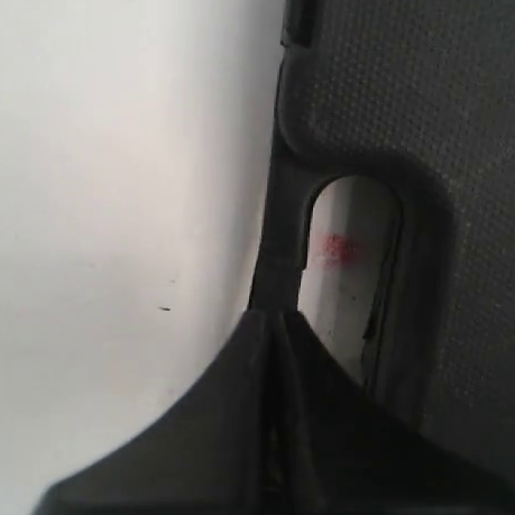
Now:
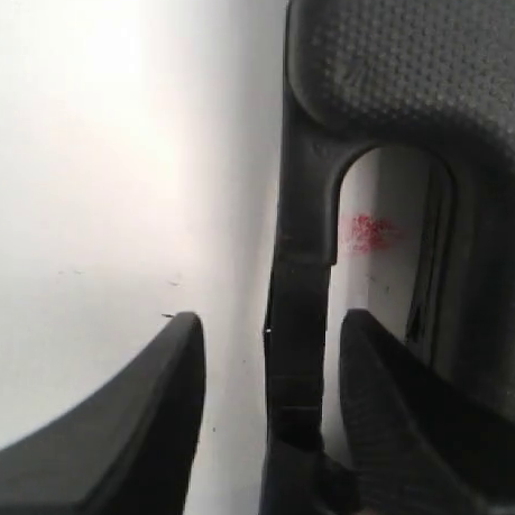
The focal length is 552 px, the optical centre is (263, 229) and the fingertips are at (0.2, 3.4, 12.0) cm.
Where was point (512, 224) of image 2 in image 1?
[438, 244]
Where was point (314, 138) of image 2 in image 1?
[294, 166]
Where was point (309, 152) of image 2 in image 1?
[289, 176]
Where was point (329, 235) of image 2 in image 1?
[301, 244]
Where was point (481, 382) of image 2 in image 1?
[412, 370]
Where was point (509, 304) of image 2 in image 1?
[434, 308]
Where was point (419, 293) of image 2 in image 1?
[376, 301]
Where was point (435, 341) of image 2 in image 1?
[381, 338]
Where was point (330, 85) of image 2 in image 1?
[305, 127]
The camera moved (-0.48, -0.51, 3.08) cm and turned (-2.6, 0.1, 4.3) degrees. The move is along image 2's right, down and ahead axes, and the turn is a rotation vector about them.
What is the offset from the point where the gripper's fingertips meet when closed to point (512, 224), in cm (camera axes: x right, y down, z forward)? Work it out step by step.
Same point in image 1: (438, 244)
Lens distortion: small
Corrected for the turn = (438, 244) rotated by (2.6, -0.1, -4.3) degrees = (437, 206)
Disparity in x = 437 - 512 = -75 px
Pixels from centre = 437 - 263 = 174 px
Depth = (focal length * move right - pixels from centre * move ahead) / disparity = (552 * (-0.48) - 174 * 3.08) / (-75) = (-264.96 - 535.92) / (-75) = -800.88 / (-75) = 10.7 cm
Right of the camera = (x - centre x) * depth / focal length = (512 - 263) * 10.7 / 552 = 4.8 cm
Down from the camera = (y - centre y) * depth / focal length = (224 - 229) * 10.7 / 552 = -0.1 cm
Offset = (right, down, depth) - fingertips = (4.8, -0.1, 10.7) - (0.2, 3.4, 12.0) = (4.6, -3.5, -1.3) cm
Between the fingers? no
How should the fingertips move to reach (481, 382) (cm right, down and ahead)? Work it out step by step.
Same point in image 1: (412, 370)
Lens distortion: small
Corrected for the turn = (412, 370) rotated by (2.6, -0.1, -4.3) degrees = (419, 332)
Disparity in x = 419 - 481 = -62 px
Pixels from centre = 419 - 263 = 156 px
Depth = (focal length * move right - pixels from centre * move ahead) / disparity = (552 * (-0.48) - 156 * 3.08) / (-62) = (-264.96 - 480.48) / (-62) = -745.44 / (-62) = 12.0 cm
Right of the camera = (x - centre x) * depth / focal length = (481 - 263) * 12.0 / 552 = 4.7 cm
Down from the camera = (y - centre y) * depth / focal length = (382 - 229) * 12.0 / 552 = 3.3 cm
Offset = (right, down, depth) - fingertips = (4.7, 3.3, 12.0) - (0.2, 3.4, 12.0) = (4.5, -0.1, 0.0) cm
Between the fingers? maybe
